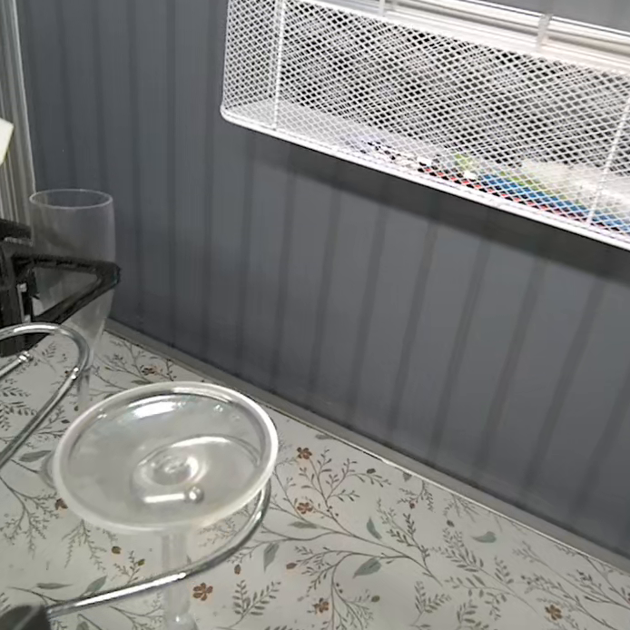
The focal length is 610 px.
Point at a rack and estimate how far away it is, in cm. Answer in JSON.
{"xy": [472, 96], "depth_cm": 44.8}
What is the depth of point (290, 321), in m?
0.77
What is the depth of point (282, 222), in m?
0.71
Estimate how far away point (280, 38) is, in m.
0.49
